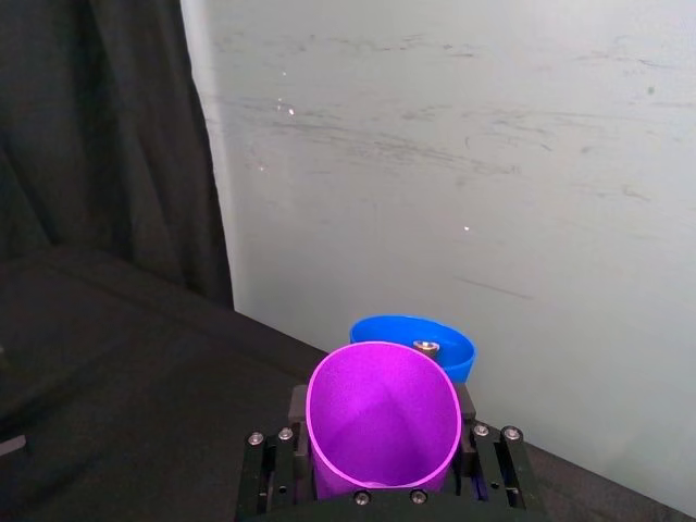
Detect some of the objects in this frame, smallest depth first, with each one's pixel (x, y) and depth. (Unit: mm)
- blue cup: [457, 355], 248 mm
- black curtain: [104, 146], 714 mm

